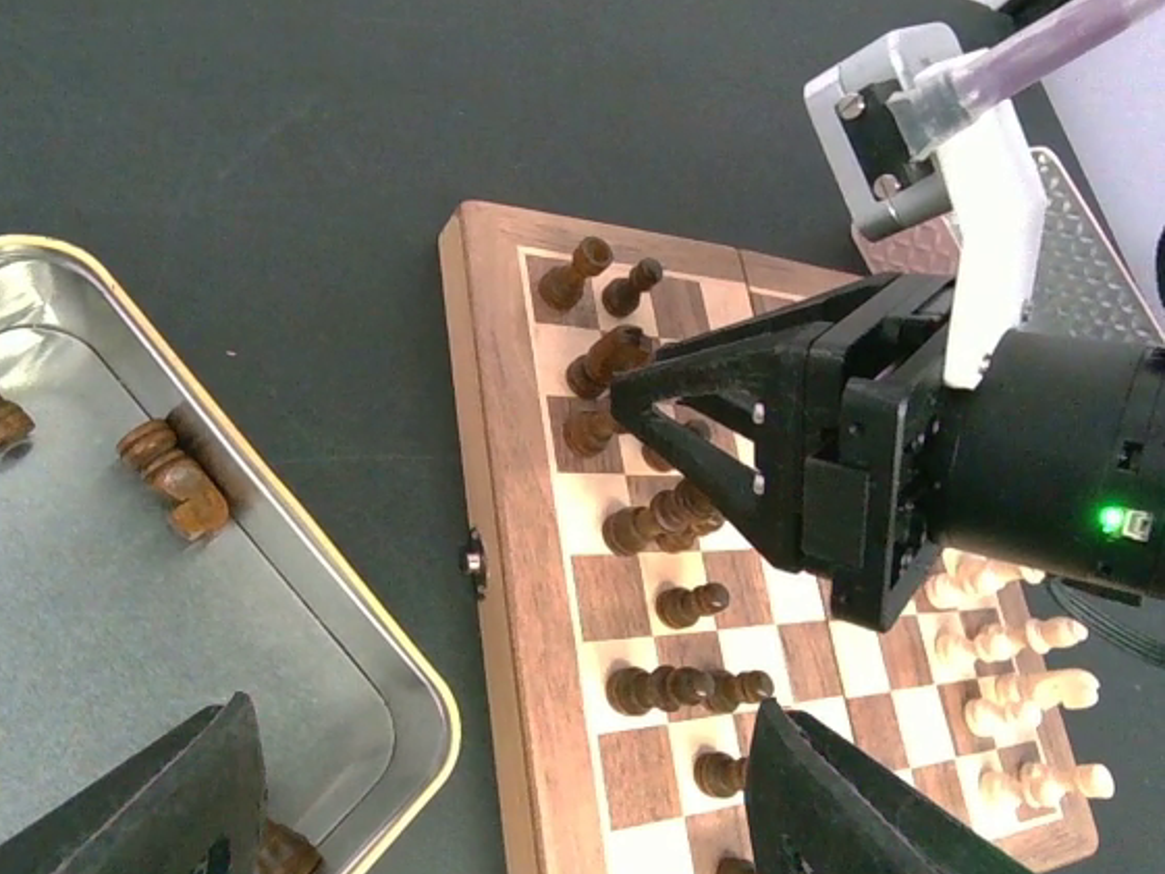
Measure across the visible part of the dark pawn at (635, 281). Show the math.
True span ≈ 2.8 cm
Opposite edges: (607, 310), (656, 262)
Span in pixels = √((656 − 607)² + (310 − 262)²) = 69 px
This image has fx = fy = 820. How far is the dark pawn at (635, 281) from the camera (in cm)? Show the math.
Depth = focal length × true span ÷ span in pixels = 820 × 2.8 ÷ 69 = 33.3 cm
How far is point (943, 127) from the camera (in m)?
0.166
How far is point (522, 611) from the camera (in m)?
0.273
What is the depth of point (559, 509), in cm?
29.3
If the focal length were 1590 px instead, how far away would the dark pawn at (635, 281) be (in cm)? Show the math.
Depth = focal length × true span ÷ span in pixels = 1590 × 2.8 ÷ 69 = 64.5 cm
